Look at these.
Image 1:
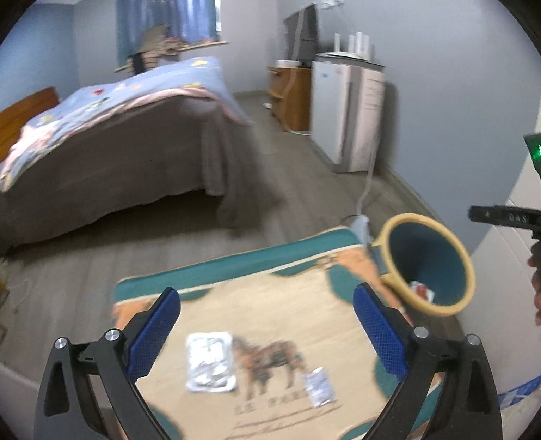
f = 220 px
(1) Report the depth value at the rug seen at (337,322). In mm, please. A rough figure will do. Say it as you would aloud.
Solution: three hundred ten millimetres
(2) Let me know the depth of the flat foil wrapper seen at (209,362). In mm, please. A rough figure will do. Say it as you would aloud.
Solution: two hundred sixty-one millimetres
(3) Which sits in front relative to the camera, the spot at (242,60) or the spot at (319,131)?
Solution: the spot at (319,131)
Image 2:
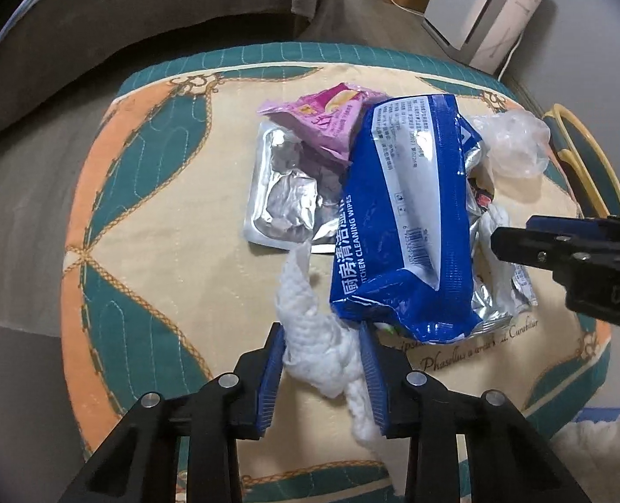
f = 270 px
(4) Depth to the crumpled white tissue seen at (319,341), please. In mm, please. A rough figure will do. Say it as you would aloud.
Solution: one hundred seven millimetres
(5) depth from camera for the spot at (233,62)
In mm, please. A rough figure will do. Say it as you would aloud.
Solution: one hundred ninety-eight millimetres
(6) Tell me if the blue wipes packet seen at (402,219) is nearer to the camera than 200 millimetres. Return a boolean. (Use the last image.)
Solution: true
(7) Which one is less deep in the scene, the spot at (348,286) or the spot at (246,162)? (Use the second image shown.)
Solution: the spot at (348,286)
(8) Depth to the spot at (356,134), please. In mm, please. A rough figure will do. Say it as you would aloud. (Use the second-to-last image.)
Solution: nine hundred fifty millimetres
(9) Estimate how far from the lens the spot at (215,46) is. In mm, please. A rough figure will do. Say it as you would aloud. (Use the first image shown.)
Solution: two thousand one hundred eighty-three millimetres
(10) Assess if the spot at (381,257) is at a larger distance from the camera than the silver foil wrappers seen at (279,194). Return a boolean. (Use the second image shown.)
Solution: false
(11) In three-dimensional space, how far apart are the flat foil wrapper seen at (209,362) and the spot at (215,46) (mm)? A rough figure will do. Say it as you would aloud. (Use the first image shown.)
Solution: three thousand two hundred eighty-one millimetres
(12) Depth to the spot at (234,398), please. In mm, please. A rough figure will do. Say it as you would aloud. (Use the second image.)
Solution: sixty-eight millimetres
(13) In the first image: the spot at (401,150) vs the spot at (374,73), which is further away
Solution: the spot at (401,150)
